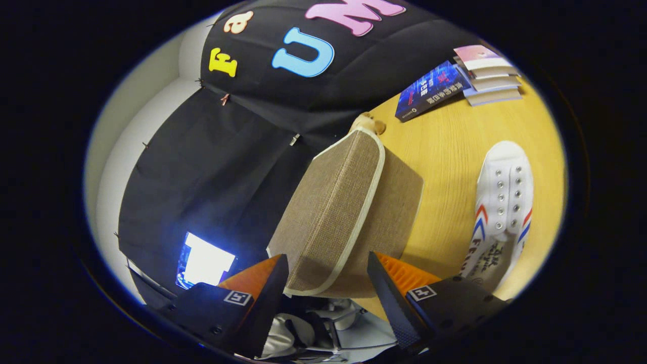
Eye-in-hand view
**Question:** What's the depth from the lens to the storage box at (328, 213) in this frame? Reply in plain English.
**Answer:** From the lens, the storage box at (328, 213) is about 18.2 centimeters away.

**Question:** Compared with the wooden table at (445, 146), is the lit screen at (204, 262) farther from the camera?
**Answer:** yes

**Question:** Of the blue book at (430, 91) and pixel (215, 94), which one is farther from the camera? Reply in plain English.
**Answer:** For pixel (215, 94) versus the blue book at (430, 91), the deeper object is pixel (215, 94).

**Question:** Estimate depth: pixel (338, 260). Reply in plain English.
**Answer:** From the viewpoint of this photo, pixel (338, 260) is 17.9 centimeters away.

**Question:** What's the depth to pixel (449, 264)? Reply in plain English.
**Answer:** Seen from the camera, pixel (449, 264) lies at a depth of 15.5 centimeters.

